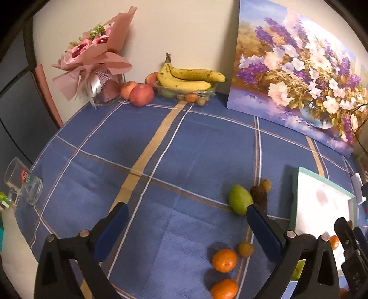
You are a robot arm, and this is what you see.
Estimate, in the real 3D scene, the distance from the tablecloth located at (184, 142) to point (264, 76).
approximately 0.290 m
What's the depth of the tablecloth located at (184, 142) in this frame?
approximately 0.303 m
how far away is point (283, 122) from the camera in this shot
approximately 0.348 m
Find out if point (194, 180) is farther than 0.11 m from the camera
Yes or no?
yes
